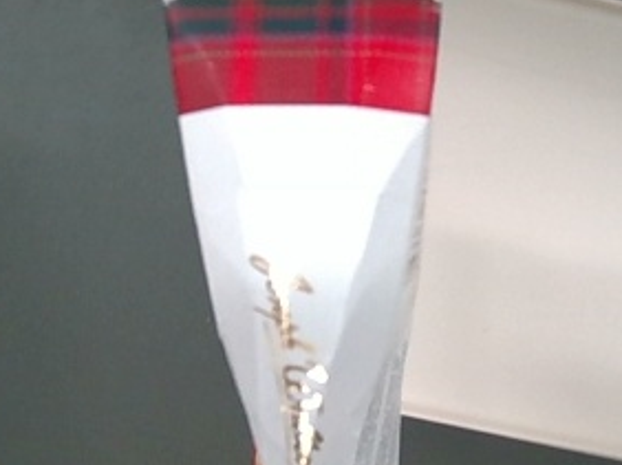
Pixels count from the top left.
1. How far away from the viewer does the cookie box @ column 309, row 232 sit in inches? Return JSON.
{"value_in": 5.1}
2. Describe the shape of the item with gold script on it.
Long, narrowing toward the bottom
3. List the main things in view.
A patterned package, a pale flat surface, a dark grey surface
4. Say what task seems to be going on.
Possibly handling a package
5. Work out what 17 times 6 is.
102
